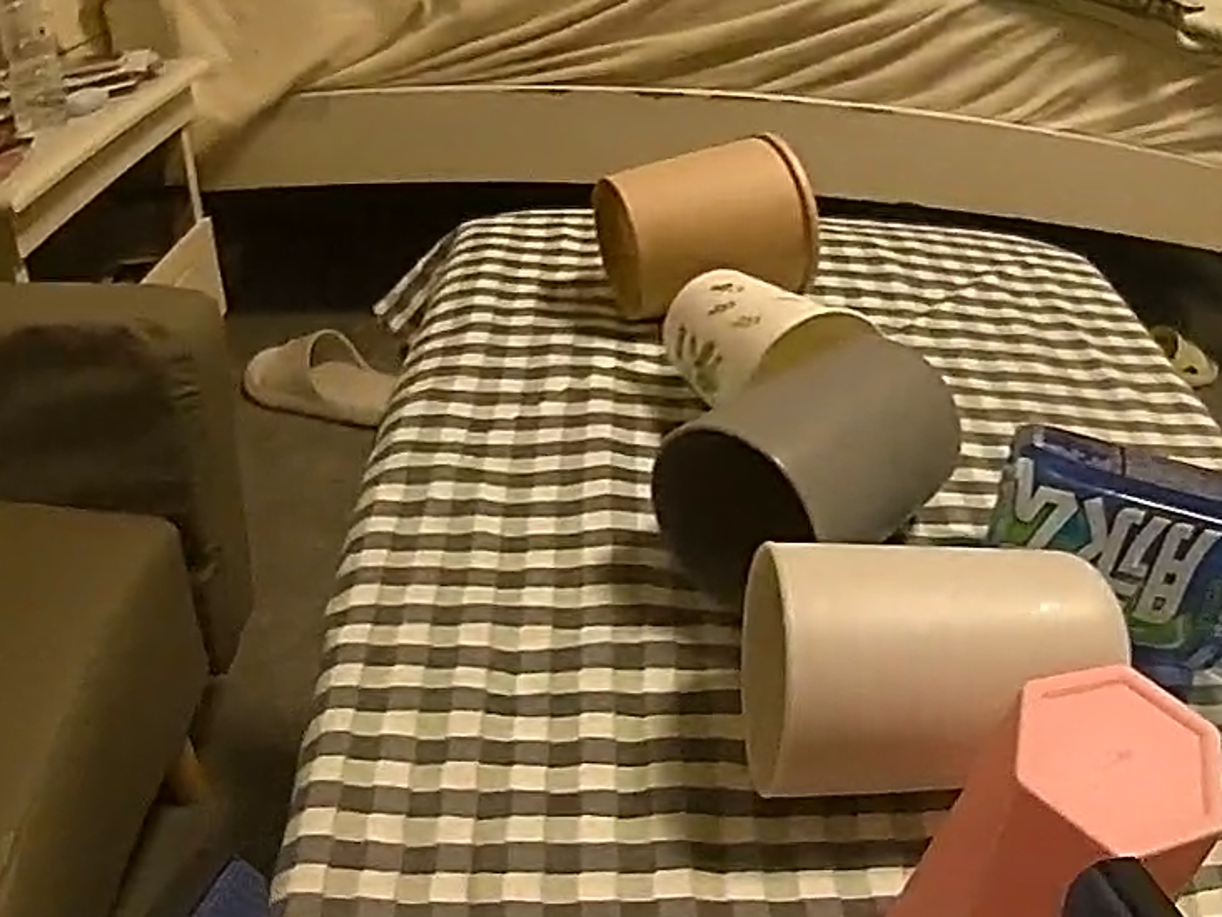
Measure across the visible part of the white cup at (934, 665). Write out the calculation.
Physical span ≈ 6.5 cm
Edge pixels: (934, 547), (934, 787)
Span in the image = 787 − 547 = 240 px
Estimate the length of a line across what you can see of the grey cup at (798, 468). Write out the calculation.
Physical span ≈ 11.6 cm
Edge pixels: (661, 527), (953, 402)
Span in the image = √((953 − 661)² + (527 − 402)²) = 318 px
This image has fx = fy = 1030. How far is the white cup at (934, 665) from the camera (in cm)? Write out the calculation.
Distance from the camera = focal length × physical span / span in the image = 1030 × 6.5 / 240 = 27.9 cm
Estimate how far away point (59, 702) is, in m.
0.56
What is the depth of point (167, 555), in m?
0.70
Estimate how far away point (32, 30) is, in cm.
81.9
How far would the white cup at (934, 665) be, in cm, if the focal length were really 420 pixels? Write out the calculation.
Distance from the camera = focal length × physical span / span in the image = 420 × 6.5 / 240 = 11.4 cm
